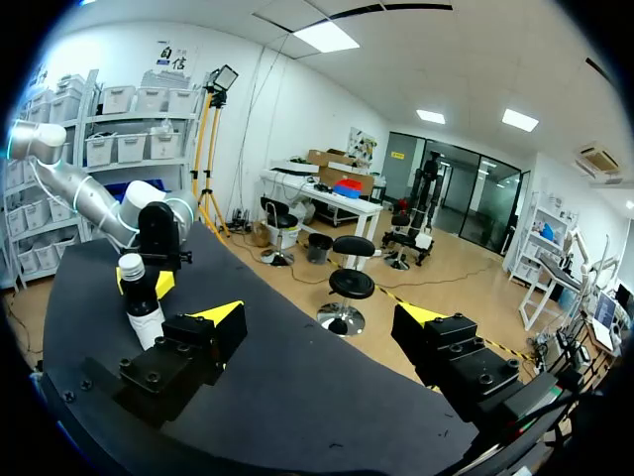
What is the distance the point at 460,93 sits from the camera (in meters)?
1.840

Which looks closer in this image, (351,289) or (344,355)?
(344,355)

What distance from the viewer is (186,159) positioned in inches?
57.29

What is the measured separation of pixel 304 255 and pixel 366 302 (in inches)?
34.56

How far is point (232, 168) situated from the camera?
2233 mm

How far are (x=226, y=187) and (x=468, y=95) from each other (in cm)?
338.9

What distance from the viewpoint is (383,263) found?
241.2 cm

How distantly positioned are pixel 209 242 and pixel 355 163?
109.17 inches

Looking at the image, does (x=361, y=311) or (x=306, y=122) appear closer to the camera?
(x=361, y=311)

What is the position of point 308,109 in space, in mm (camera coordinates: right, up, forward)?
(-208, 1873, 2655)

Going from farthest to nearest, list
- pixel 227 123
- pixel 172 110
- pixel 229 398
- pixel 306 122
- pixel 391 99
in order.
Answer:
pixel 391 99 → pixel 306 122 → pixel 227 123 → pixel 172 110 → pixel 229 398

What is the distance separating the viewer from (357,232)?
1.794m

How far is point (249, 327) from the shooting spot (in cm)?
38.3

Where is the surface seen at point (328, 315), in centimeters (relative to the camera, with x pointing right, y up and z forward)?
(4.1, -56.6, 143.6)

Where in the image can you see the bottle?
(145, 302)

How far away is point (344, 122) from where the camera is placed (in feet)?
10.821

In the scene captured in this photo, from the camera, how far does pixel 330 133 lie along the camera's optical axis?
10.417 ft

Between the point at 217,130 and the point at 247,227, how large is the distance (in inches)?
51.28
